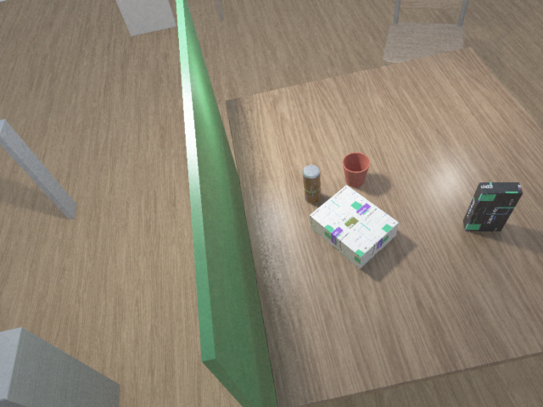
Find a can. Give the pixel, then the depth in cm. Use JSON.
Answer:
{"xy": [311, 183], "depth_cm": 124.0}

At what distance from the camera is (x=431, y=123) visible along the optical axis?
1.470 m

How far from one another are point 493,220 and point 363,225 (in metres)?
0.355

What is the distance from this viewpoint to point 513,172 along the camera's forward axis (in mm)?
1298

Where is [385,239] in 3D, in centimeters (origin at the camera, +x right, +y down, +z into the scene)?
(32.4, 10.2, 117.0)

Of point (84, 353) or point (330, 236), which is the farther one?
point (84, 353)

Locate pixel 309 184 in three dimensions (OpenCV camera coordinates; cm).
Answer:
(11.4, -5.8, 124.6)

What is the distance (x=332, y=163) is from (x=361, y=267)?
0.410 metres

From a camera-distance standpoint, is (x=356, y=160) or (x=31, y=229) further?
(x=31, y=229)

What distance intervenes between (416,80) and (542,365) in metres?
1.323

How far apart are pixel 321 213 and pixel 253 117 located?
0.583 metres

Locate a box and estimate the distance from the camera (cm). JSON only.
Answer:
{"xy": [354, 225], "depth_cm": 117.4}

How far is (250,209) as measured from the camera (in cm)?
134.2

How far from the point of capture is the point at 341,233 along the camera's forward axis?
1164mm

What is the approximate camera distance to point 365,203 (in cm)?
121.6

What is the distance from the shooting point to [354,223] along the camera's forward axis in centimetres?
117.9

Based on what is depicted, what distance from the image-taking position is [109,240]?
2448 millimetres

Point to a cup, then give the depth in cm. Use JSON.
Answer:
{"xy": [355, 165], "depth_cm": 134.9}

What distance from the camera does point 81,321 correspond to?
2.154 meters

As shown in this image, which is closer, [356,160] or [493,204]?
[493,204]
